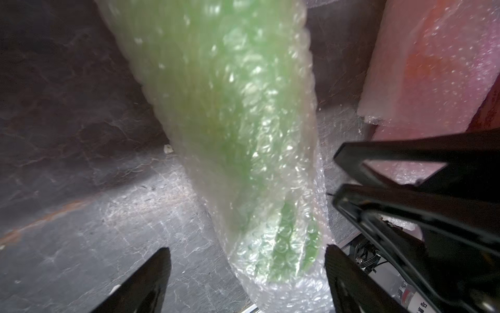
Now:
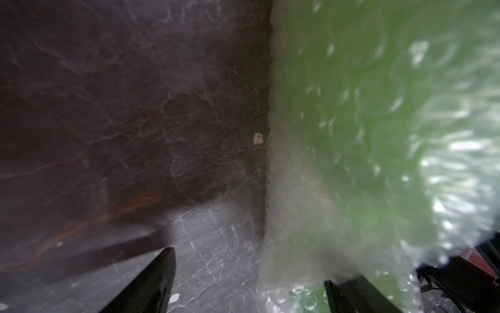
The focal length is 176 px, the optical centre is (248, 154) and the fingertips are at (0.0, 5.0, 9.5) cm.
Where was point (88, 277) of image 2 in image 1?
[30, 274]
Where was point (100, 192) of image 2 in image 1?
[33, 202]
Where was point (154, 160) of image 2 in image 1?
[78, 173]
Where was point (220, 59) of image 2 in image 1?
[121, 96]
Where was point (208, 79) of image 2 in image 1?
[113, 111]
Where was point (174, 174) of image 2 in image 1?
[97, 183]
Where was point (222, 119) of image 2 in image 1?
[132, 137]
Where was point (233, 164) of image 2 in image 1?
[149, 170]
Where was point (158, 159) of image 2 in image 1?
[81, 172]
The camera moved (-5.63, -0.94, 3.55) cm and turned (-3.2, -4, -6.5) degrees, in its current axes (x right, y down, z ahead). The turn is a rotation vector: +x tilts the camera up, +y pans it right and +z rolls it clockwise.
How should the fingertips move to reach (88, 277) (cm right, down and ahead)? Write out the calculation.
Match in image 1: (30, 274)
Lens distortion: small
Corrected for the turn = (30, 274) rotated by (3.2, 4, 6.5) degrees = (54, 230)
Shift in y = 230 - 277 = -47 px
Pixels from centre = 230 - 154 = 76 px
Depth = (focal length · move down - pixels from centre · move ahead) / shift = (176 · (-0.94) - 76 · 3.55) / (-47) = (-165.44 - 269.8) / (-47) = -435.24 / (-47) = 9.3 cm
Right of the camera ≈ -8.5 cm
Down from the camera ≈ 6.1 cm
From the fingertips = (right, down, depth) - fingertips = (-8.5, 6.1, 9.3) - (0.0, 5.0, 9.5) = (-8.5, 1.1, -0.2) cm
Between the fingers? no
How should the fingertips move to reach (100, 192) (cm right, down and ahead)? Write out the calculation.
Match in image 1: (33, 202)
Lens distortion: small
Corrected for the turn = (33, 202) rotated by (3.2, 4, 6.5) degrees = (60, 167)
Shift in x = 60 - 100 = -40 px
Pixels from centre = 60 - 248 = -188 px
Depth = (focal length · move right - pixels from centre · move ahead) / shift = (176 · (-5.63) - (-188) · 3.55) / (-40) = (-990.88 - (-667.4)) / (-40) = -323.48 / (-40) = 8.1 cm
Right of the camera = (x - centre x) · depth / focal length = (100 - 248) · 8.1 / 176 = -6.8 cm
Down from the camera = (y - centre y) · depth / focal length = (192 - 154) · 8.1 / 176 = 1.7 cm
From the fingertips = (right, down, depth) - fingertips = (-6.8, 1.7, 8.1) - (0.0, 5.0, 9.5) = (-6.8, -3.3, -1.4) cm
Between the fingers? no
